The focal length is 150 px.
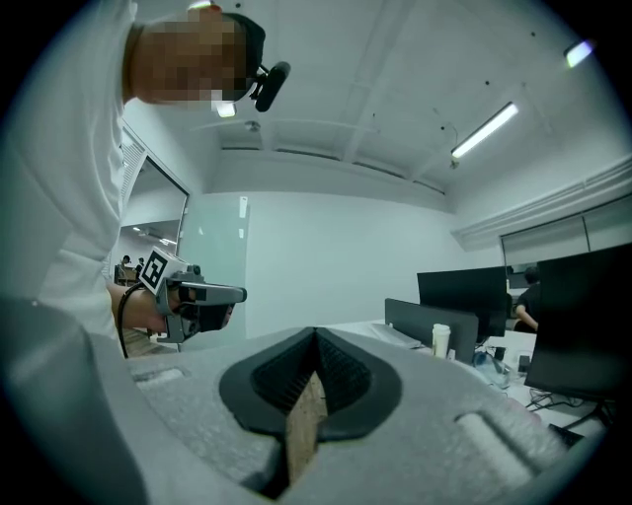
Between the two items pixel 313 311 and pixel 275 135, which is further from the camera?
pixel 275 135

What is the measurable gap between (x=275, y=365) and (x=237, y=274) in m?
2.011

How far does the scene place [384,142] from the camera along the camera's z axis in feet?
7.418

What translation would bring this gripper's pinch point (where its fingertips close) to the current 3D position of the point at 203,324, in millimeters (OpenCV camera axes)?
(-214, 89, 122)

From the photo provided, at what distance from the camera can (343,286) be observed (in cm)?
202.5

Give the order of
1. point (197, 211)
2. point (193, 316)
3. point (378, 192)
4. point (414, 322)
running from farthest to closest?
point (378, 192)
point (197, 211)
point (414, 322)
point (193, 316)

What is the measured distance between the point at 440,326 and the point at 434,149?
9.797 ft

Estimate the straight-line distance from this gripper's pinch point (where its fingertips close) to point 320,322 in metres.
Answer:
1.974

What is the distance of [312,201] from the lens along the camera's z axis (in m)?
2.258

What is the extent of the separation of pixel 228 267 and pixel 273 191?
51.70 inches

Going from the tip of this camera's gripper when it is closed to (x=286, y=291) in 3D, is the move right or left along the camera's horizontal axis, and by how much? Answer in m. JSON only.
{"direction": "left", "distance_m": 0.406}

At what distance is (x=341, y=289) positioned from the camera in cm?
200.9

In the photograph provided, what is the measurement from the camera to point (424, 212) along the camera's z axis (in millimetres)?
2711

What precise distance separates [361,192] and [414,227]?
1205 millimetres

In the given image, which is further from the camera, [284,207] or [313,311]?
[284,207]

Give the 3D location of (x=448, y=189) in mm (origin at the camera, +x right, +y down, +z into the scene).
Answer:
(3409, -1626, 2978)

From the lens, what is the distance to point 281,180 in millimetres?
2313

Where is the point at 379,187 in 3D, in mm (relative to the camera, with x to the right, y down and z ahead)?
(1193, -1249, 2645)

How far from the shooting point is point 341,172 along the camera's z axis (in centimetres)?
258.1

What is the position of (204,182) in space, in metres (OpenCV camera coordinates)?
(-1.886, -1.148, 1.987)

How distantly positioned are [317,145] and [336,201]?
1307 mm

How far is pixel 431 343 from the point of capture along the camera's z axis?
2.247ft

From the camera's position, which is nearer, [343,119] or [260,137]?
[343,119]

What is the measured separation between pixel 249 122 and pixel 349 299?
101.18 inches

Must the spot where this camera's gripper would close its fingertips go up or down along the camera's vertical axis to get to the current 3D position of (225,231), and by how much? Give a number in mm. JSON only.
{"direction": "up", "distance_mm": 337}

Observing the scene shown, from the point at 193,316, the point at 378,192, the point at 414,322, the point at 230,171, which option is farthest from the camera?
the point at 378,192

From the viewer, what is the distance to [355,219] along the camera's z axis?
2318 millimetres
